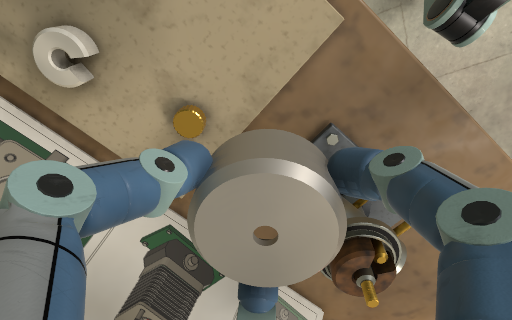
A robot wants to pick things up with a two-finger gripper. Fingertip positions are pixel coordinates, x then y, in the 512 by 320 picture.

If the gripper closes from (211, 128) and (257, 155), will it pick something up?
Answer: No

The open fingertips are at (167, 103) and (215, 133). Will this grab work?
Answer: Yes

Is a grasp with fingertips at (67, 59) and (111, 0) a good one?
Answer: No

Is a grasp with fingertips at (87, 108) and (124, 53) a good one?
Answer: No

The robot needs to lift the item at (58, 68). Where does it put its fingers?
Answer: [[46, 12], [90, 95]]

